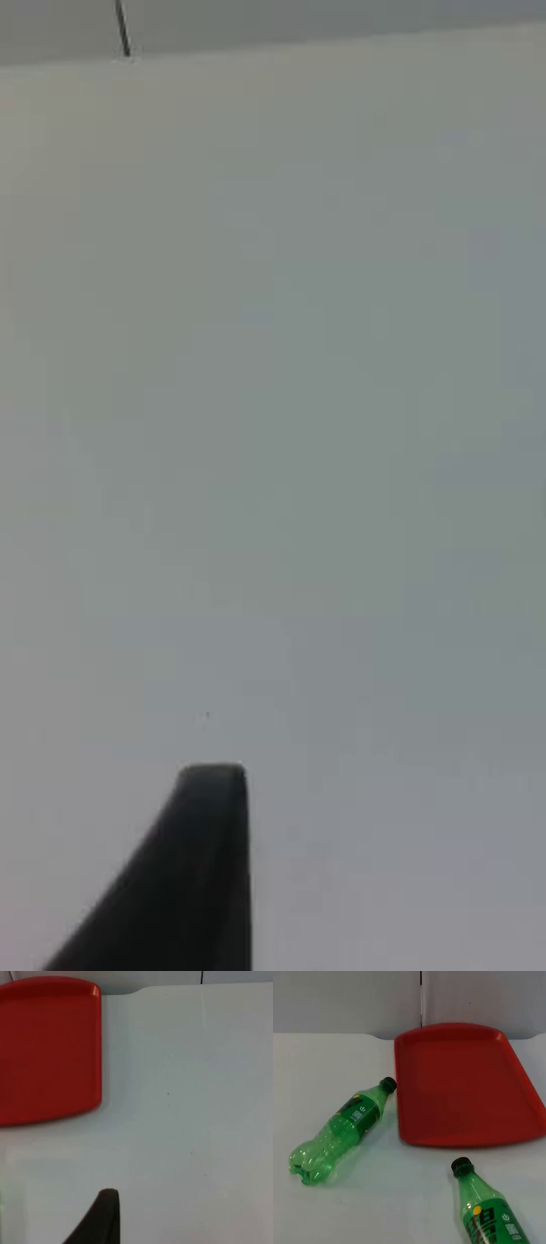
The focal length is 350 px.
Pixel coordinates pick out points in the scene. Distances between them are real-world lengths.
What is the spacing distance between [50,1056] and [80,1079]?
8.5 cm

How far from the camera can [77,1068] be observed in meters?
0.576

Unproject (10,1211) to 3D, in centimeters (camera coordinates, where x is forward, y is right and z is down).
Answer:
(41.7, -15.2, 12.6)

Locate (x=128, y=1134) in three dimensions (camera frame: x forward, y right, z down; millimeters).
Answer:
(484, -11, 38)

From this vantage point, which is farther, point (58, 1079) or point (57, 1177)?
point (58, 1079)

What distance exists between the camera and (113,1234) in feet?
0.297

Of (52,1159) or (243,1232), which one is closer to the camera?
(243,1232)

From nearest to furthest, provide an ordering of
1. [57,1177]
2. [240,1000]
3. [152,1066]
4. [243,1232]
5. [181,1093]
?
[243,1232], [57,1177], [181,1093], [152,1066], [240,1000]

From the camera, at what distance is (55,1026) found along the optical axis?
2.155 ft

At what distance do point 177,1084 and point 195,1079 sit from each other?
0.030m

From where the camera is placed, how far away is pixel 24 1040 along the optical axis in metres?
0.635

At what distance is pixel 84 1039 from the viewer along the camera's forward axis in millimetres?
626

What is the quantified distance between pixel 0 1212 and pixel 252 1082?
398 mm

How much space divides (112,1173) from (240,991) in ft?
1.549

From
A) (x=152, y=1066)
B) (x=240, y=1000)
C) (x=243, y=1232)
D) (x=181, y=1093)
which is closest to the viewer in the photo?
(x=243, y=1232)

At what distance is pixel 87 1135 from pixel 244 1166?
0.213 meters

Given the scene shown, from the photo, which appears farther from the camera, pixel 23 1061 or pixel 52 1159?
pixel 23 1061

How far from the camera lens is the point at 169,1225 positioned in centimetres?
39.4

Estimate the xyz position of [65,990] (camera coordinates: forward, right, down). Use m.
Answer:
(0.722, -0.146, -0.239)

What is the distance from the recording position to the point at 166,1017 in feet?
2.168

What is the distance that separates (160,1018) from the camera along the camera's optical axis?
2.168ft

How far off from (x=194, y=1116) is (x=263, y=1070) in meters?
0.146

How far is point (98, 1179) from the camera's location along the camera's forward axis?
43.9 centimetres
